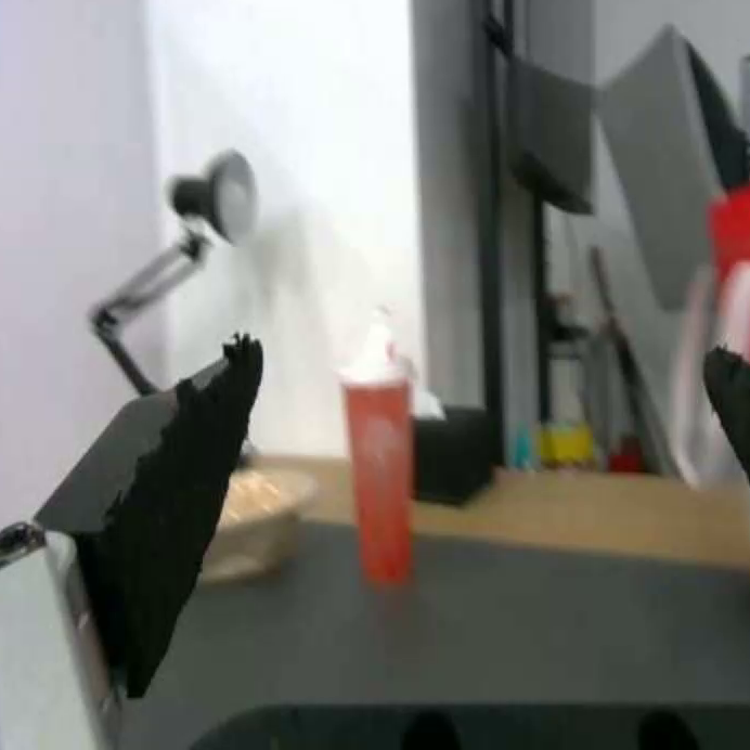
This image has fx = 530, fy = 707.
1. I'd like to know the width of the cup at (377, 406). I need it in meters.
0.065 m
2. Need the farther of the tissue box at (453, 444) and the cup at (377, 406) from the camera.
The tissue box
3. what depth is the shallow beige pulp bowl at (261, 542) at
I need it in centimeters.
60.6 cm
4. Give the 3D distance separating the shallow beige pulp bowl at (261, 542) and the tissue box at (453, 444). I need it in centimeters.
29.5 cm
